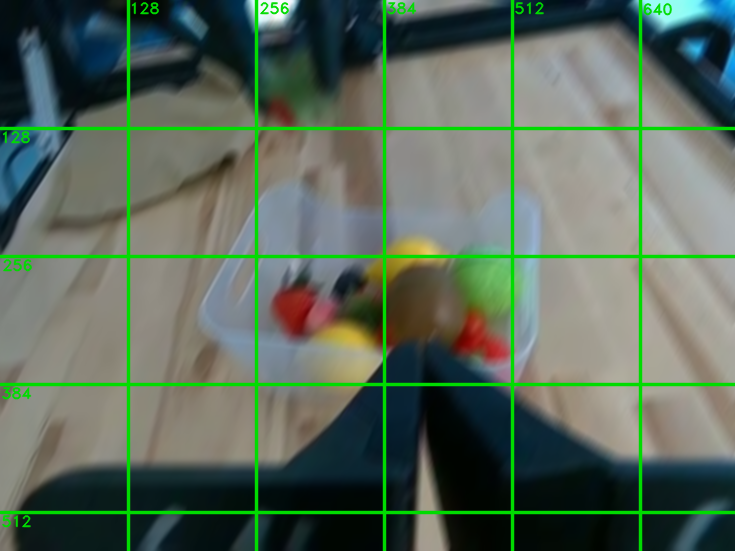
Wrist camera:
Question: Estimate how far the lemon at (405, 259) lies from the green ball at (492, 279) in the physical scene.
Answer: About 6.7 centimetres apart.

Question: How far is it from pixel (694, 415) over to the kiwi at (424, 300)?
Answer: Looks like 17.7 centimetres.

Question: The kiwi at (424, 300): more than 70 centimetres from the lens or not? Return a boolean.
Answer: false

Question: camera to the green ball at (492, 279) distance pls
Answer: Maybe 33.0 centimetres.

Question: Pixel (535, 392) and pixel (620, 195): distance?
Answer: My estimate is 21.6 centimetres.

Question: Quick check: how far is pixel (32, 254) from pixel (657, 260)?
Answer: Around 56.3 centimetres, point to point.

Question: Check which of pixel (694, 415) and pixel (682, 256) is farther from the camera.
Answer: It would be pixel (682, 256).

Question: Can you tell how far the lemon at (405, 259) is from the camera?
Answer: 36.5 centimetres, roughly.

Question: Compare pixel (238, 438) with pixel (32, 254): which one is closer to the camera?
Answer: The closer one is pixel (238, 438).

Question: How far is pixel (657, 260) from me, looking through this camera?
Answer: Its depth is about 38.0 centimetres.

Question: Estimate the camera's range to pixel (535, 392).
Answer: About 32.2 centimetres from the camera.

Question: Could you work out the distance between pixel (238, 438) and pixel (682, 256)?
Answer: Estimated: 35.3 centimetres.

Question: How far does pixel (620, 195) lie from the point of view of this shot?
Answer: The depth is 43.4 centimetres.

